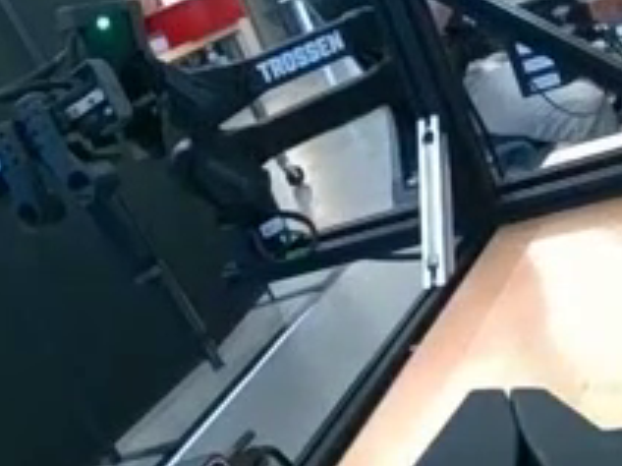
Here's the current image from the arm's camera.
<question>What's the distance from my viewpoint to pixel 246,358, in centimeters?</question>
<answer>It's roughly 313.4 centimeters from the lens.</answer>
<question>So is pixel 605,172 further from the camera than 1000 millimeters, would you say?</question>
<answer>no</answer>
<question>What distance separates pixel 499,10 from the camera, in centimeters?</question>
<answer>Somewhere near 76.6 centimeters.</answer>
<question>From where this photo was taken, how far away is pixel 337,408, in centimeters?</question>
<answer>Depth: 64.2 centimeters.</answer>
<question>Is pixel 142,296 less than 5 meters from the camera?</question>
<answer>yes</answer>
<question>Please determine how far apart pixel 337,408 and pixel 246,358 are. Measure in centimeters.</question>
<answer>Close to 251.8 centimeters.</answer>
